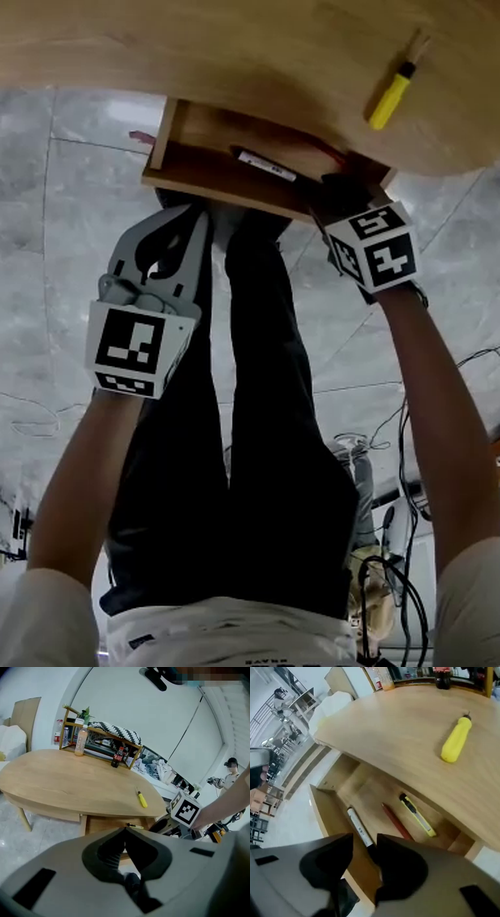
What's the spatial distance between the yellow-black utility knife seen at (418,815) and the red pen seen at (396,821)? around 43 mm
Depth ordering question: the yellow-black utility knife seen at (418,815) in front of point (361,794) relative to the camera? yes
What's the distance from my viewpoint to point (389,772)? around 100 mm
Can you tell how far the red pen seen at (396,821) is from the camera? around 172 mm
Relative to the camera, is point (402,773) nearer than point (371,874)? yes
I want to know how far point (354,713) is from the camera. around 270 mm
